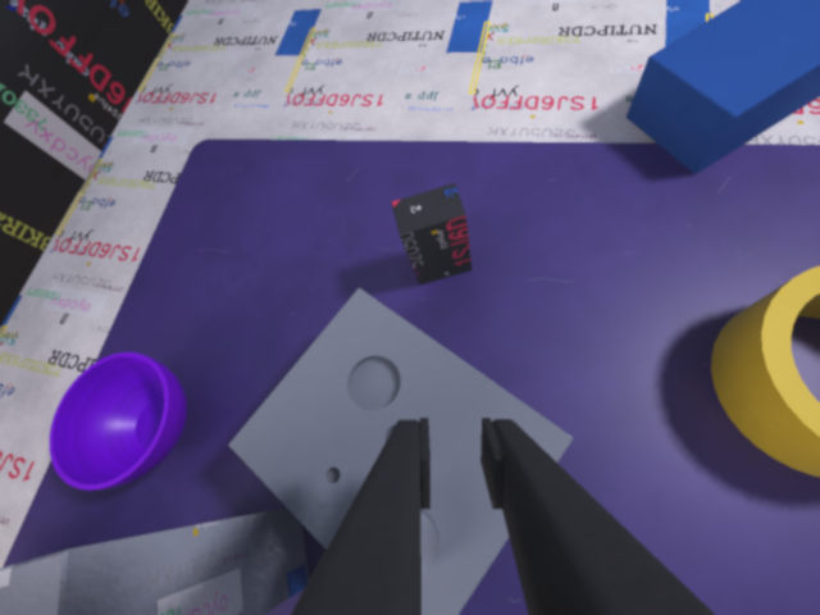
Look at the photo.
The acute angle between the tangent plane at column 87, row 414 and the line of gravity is 21 degrees.
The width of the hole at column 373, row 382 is 27 mm.
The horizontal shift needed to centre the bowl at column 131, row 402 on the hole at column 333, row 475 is 158 mm.
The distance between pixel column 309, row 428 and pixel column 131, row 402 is 171 mm.
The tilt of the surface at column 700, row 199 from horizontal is 0 degrees.
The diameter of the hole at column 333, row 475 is 7 mm.
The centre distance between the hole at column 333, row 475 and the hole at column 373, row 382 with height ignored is 46 mm.
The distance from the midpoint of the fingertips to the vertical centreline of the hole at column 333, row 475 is 64 mm.
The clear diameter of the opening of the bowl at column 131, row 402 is 75 mm.
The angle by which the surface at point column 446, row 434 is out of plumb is 90 degrees.
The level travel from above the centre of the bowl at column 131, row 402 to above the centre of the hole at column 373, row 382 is 173 mm.
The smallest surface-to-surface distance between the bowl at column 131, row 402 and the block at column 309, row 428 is 59 mm.
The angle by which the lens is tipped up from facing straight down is 24 degrees.
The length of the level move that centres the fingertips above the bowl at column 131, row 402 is 218 mm.
